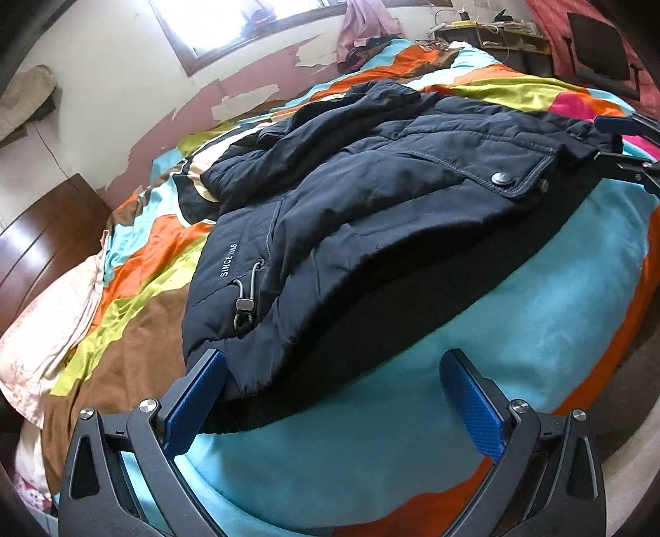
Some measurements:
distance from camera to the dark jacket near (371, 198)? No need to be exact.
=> Approximately 0.12 meters.
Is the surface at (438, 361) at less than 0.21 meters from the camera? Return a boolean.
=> true
